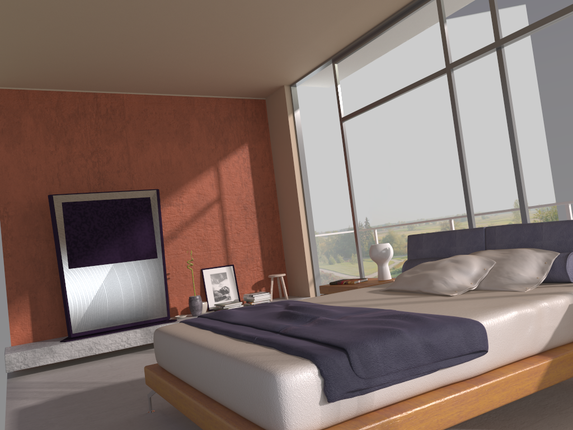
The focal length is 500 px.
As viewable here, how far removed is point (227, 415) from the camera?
2147 millimetres

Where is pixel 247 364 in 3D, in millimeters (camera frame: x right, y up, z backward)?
(-157, -603, -2006)

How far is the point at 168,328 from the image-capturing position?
125 inches

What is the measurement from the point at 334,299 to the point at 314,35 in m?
2.99

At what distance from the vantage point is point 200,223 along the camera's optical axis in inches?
259

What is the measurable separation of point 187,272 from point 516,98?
2047 centimetres

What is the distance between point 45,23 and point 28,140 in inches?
72.2

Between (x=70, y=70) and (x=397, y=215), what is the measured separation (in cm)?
1919

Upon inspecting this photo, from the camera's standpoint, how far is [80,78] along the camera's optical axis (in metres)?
5.63

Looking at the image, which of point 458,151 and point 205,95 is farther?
point 205,95

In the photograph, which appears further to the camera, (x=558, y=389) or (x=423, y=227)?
(x=423, y=227)

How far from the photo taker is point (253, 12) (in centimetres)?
456

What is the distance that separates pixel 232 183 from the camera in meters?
6.86

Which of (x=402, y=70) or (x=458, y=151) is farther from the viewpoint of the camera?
(x=402, y=70)

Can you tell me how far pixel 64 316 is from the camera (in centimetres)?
567

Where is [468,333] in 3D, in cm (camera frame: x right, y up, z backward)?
(80, -52, -219)

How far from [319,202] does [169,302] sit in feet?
58.2

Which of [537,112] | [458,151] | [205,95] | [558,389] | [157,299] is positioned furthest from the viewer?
[537,112]

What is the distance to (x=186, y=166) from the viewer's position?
6570 mm

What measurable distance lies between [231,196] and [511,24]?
67.9 ft

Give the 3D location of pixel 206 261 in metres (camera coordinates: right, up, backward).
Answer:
(-1.05, -0.61, -6.56)

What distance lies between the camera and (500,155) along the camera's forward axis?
22262mm

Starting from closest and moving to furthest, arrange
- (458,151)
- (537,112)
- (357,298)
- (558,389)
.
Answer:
(558,389) → (357,298) → (458,151) → (537,112)
